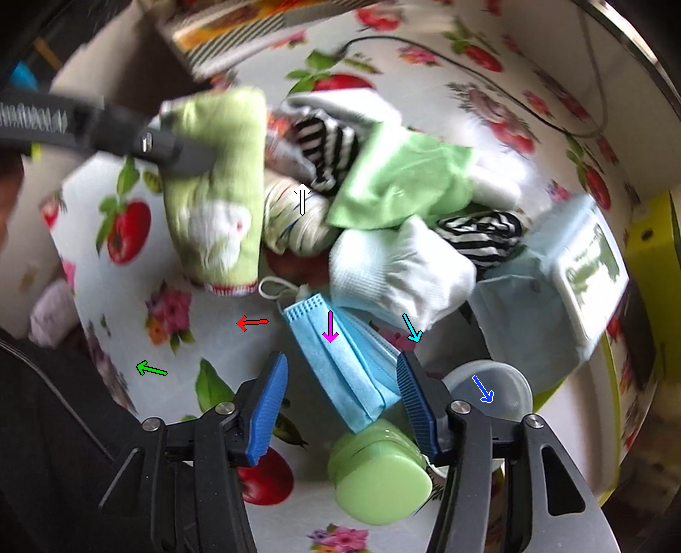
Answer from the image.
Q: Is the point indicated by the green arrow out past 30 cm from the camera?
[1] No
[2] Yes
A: [1] No
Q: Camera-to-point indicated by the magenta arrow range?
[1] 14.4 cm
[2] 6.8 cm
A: [1] 14.4 cm
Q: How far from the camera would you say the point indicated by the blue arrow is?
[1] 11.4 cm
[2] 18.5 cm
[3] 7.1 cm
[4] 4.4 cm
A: [1] 11.4 cm
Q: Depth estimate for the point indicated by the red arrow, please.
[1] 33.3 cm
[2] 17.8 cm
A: [2] 17.8 cm
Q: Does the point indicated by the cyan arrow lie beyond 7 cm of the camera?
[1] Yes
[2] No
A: [1] Yes
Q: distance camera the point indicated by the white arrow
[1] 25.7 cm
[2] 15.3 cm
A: [2] 15.3 cm
